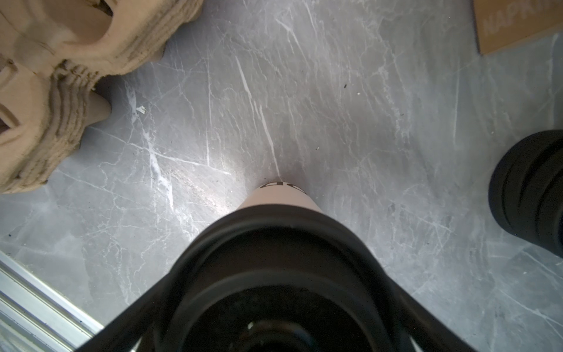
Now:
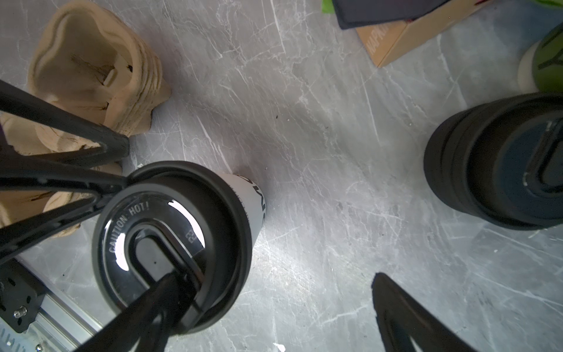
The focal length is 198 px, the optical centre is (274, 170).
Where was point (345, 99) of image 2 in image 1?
[432, 85]
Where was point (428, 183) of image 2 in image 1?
[488, 199]
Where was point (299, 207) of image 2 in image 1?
[347, 200]
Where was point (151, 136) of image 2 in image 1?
[162, 70]
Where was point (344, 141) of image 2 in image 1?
[417, 136]
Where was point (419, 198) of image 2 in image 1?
[475, 212]
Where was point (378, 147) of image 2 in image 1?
[452, 150]
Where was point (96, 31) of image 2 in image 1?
out of view
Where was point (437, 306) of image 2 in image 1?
[457, 314]
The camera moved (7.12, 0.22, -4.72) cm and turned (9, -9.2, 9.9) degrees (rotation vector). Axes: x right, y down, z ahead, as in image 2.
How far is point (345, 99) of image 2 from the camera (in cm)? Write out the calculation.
Match in image 1: (432, 85)
Lens distortion: small
Corrected for the turn = (432, 85) rotated by (-9, 9.2, -9.9) degrees = (461, 80)
Parallax in x = 461 - 345 = 116 px
Pixels from centre = 461 - 274 = 187 px
Depth = (focal length * move right - pixels from centre * move ahead) / parallax = (198 * 7.12 - 187 * (-4.72)) / 116 = (1409.76 - (-882.64)) / 116 = 2292.4 / 116 = 19.8 cm
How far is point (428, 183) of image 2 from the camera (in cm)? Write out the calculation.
Match in image 1: (488, 199)
Lens distortion: small
Corrected for the turn = (488, 199) rotated by (-9, 9.2, -9.9) degrees = (585, 191)
Parallax in x = 585 - 428 = 157 px
Pixels from centre = 585 - 274 = 311 px
Depth = (focal length * move right - pixels from centre * move ahead) / parallax = (198 * 7.12 - 311 * (-4.72)) / 157 = (1409.76 - (-1467.92)) / 157 = 2877.68 / 157 = 18.3 cm
